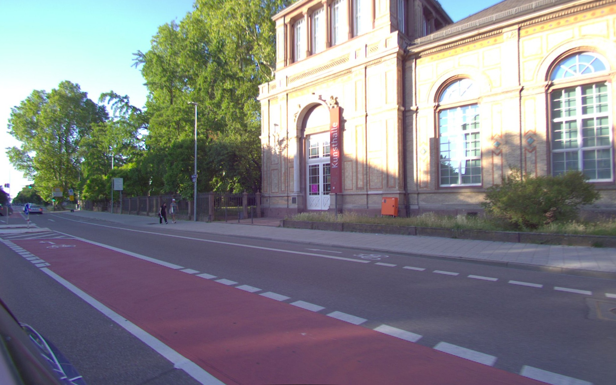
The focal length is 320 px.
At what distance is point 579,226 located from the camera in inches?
377

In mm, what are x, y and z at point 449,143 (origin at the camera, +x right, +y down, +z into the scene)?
(7993, -2551, 17442)

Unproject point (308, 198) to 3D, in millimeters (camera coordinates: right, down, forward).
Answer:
(376, 515, 23126)

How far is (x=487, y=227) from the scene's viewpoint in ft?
36.2

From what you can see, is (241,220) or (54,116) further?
(54,116)

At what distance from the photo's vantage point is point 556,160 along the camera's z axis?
47.9ft

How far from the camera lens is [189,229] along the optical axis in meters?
19.0

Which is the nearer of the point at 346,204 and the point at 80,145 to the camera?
the point at 346,204

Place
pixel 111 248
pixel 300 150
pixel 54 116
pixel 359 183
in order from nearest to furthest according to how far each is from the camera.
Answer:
pixel 111 248
pixel 359 183
pixel 300 150
pixel 54 116

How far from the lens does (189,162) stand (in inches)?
984

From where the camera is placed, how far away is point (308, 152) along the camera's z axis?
23.2 metres

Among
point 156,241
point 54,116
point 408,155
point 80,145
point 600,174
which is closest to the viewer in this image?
point 156,241

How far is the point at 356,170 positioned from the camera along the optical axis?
1986 centimetres

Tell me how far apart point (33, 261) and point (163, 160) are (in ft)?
66.3

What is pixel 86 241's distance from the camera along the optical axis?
45.1 feet

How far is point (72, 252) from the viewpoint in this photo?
9968mm

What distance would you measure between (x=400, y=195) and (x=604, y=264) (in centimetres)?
1123

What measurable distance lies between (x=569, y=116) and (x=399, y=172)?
7.79 m

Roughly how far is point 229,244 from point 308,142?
12755 millimetres

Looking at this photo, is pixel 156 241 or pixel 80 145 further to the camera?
pixel 80 145

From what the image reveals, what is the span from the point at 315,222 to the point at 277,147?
35.0 feet

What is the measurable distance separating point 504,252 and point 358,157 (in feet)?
39.3

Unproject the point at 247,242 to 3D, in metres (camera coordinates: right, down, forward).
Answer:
(-2.22, 1.99, 12.73)
